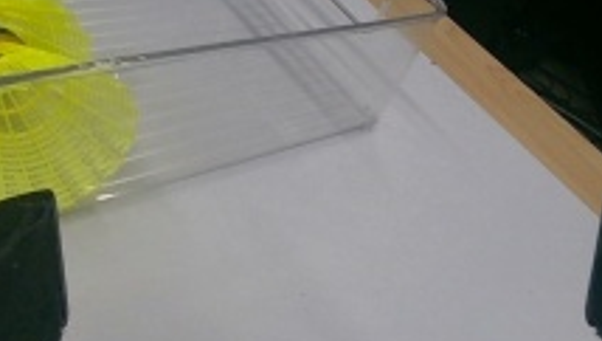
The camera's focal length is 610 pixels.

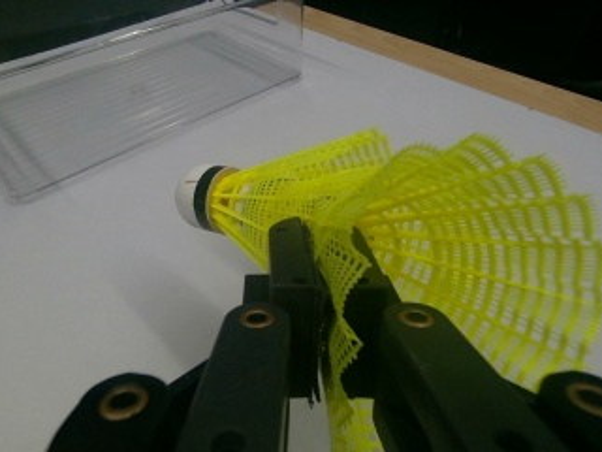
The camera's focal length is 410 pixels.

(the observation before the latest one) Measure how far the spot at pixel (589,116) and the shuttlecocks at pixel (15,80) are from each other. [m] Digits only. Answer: 1.856
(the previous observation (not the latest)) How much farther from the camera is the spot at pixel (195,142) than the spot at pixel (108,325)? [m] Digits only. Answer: 0.042
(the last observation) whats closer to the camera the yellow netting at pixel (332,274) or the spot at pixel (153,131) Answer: yellow netting at pixel (332,274)
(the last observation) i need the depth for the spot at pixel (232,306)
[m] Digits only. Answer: 0.199
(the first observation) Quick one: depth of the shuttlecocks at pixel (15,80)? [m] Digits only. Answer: 0.170
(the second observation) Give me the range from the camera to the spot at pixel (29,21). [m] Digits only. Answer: 0.328
